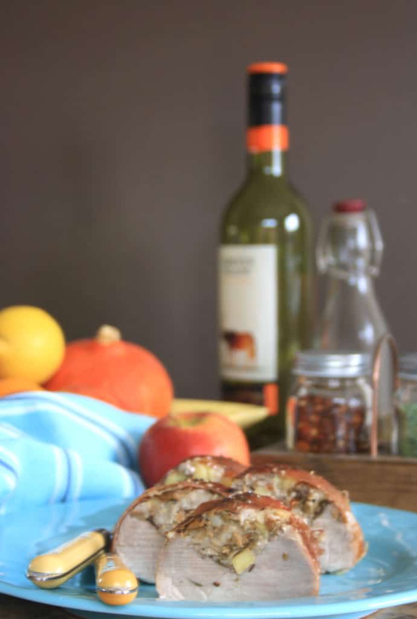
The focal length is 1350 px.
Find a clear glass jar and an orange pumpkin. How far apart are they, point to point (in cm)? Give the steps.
Clear glass jar: pixel (330, 404), depth ≈ 93.7 cm
Orange pumpkin: pixel (115, 373), depth ≈ 102.6 cm
Difference across the image ≈ 15.6 cm
Depth difference = 102.6 - 93.7 = 8.9 cm
Total distance = sqrt(difference across the image^2 + depth difference^2) = sqrt(15.6^2 + 8.9^2) = 18.0 cm
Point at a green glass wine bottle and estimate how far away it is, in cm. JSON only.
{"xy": [265, 263], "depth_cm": 106.6}
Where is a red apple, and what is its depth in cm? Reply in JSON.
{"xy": [188, 442], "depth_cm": 89.9}
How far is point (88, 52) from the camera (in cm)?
128.8
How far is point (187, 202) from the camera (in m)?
1.261
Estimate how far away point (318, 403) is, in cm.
94.0
